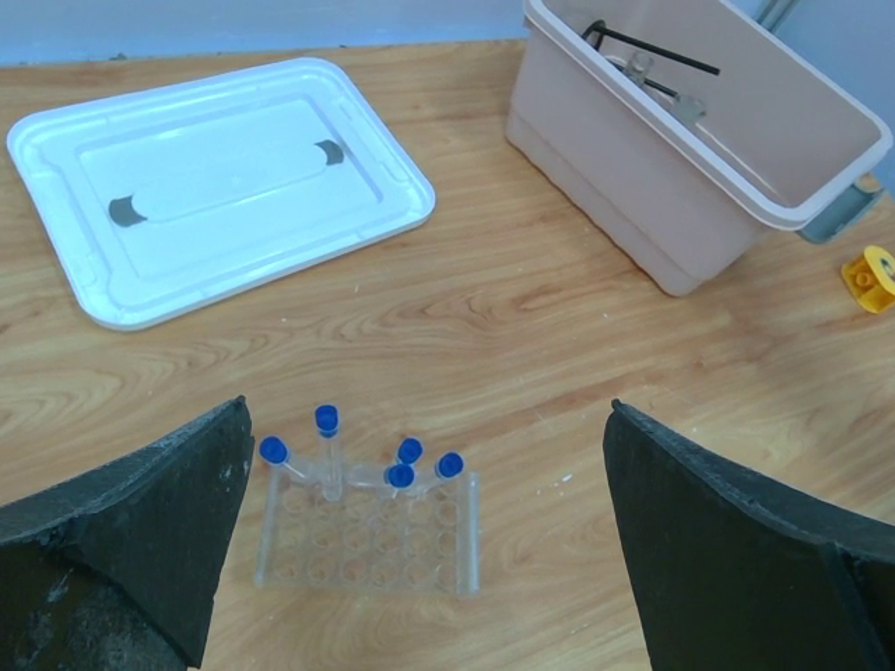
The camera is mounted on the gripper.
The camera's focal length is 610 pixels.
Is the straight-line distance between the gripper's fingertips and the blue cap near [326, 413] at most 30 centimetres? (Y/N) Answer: Y
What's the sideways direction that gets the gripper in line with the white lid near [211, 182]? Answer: left
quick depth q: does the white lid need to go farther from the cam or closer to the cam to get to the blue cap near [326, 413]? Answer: closer
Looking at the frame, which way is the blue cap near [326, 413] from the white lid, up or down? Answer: down
